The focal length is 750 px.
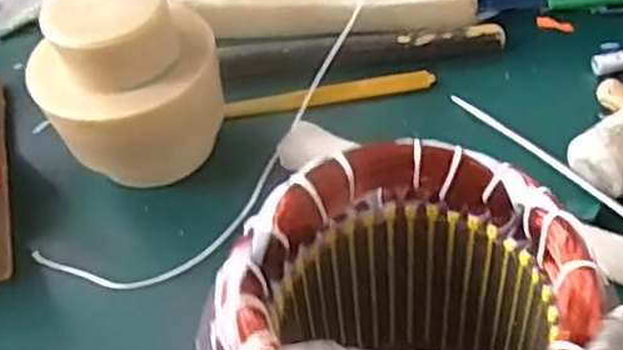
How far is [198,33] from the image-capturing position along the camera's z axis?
1.655 feet

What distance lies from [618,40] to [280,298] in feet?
1.42

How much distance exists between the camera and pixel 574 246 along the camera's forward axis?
0.854 ft

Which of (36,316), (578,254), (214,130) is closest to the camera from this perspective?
(578,254)

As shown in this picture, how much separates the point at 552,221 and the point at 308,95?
32.7 cm

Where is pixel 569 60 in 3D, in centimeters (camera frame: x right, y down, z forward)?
(21.0, -9.3, 58.8)

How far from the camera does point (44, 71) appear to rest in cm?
48.1

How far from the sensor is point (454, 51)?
59.5cm

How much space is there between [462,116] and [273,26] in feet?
0.56

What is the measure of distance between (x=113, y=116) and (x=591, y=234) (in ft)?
0.97

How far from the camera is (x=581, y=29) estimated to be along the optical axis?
0.61m

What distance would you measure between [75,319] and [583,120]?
36.7 cm

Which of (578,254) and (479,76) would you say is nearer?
(578,254)

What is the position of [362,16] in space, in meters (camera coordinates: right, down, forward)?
(0.041, -0.128, 0.605)

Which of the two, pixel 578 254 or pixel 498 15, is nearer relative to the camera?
pixel 578 254

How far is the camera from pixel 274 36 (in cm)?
60.7

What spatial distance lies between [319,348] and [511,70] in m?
0.41

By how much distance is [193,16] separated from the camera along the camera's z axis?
1.661ft

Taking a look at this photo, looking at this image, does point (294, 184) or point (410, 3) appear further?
point (410, 3)

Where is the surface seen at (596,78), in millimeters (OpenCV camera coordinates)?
(224, -76, 567)

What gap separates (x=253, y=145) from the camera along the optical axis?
22.41 inches

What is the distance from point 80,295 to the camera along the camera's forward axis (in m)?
0.49

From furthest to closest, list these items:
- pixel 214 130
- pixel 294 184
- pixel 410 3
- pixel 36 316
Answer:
pixel 410 3, pixel 214 130, pixel 36 316, pixel 294 184
